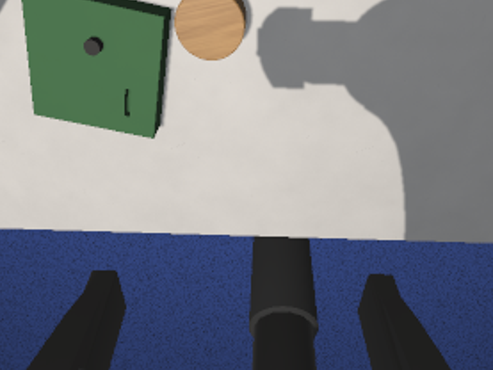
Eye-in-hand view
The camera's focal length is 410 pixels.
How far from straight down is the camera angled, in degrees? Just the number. 37
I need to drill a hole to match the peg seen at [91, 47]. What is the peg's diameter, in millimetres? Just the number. 12
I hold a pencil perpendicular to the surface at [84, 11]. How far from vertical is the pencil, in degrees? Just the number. 0
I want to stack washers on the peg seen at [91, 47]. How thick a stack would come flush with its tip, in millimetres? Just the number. 9
